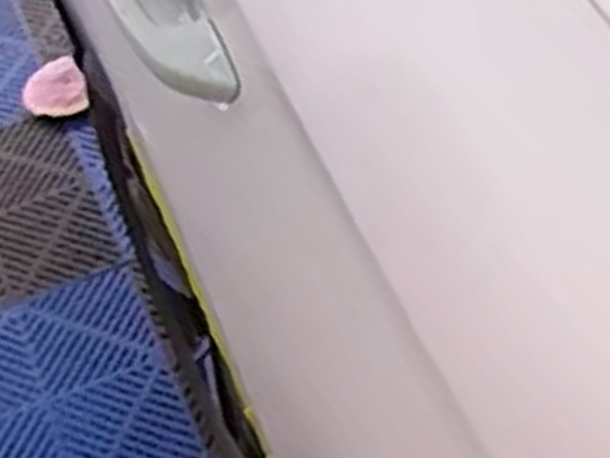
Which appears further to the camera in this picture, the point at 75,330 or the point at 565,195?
the point at 75,330

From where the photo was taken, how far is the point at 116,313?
1751 mm

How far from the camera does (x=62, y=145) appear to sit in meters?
1.934

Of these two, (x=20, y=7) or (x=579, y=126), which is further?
(x=20, y=7)

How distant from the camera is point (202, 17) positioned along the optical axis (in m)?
0.685

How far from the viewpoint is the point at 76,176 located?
6.210ft

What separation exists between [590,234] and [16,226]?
118.7cm

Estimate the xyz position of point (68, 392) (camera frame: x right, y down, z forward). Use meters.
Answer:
(-0.358, 0.247, 1.679)

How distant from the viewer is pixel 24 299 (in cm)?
175.3

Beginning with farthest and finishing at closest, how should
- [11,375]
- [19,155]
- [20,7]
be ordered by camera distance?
[20,7] → [19,155] → [11,375]

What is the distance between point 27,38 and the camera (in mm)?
2120

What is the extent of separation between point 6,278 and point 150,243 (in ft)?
1.210

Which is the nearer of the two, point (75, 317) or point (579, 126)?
point (579, 126)

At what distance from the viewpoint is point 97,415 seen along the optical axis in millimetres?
1655

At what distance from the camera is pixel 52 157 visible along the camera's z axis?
1.925 m

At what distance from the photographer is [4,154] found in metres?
1.926

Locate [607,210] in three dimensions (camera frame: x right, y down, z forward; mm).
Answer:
(237, -14, 886)

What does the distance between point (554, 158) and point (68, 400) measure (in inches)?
39.52

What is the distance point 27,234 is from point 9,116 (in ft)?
0.916

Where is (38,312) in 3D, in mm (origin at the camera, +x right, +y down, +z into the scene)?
(-418, 131, 1745)

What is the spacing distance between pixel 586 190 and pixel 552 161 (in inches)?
1.38

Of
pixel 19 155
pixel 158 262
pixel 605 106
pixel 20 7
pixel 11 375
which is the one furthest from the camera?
pixel 20 7

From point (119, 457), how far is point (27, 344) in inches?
9.61
